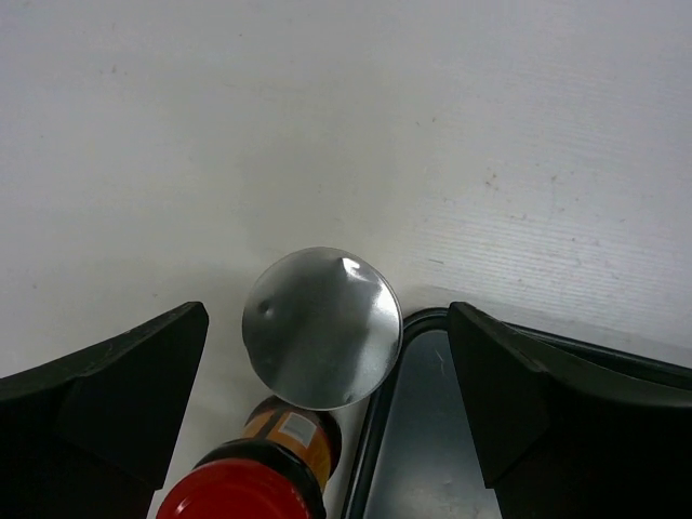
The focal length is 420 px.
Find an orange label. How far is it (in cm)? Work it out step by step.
Location: (294, 431)
Edges: (258, 415), (330, 464)
Size in pixels = √((330 − 258)² + (464 − 415)²) = 87 px
Real size ≈ 5.0 cm
Distance = focal length × real size ÷ size in pixels = 420 × 5.0 ÷ 87 = 24.1 cm
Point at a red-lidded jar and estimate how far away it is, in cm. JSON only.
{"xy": [267, 475], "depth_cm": 16.6}
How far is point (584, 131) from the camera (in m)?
0.29
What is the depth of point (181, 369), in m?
0.13
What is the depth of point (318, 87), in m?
0.31
